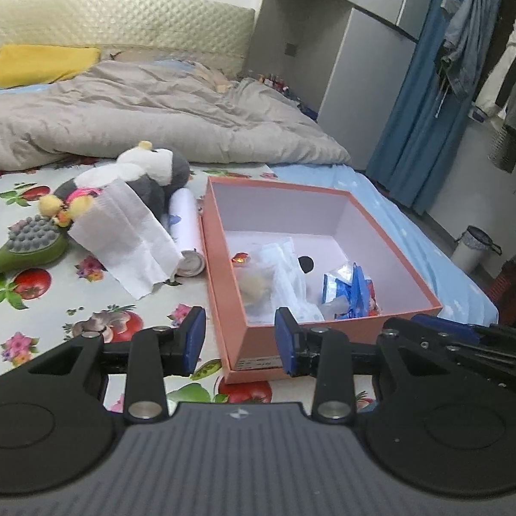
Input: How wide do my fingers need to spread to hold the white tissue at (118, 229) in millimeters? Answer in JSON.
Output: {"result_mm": 118}
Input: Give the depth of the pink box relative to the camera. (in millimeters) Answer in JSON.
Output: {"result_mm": 699}
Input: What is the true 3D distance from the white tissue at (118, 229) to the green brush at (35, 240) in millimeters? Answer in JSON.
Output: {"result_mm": 143}
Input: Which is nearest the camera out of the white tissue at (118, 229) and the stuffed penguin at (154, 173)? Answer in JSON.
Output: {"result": "white tissue"}
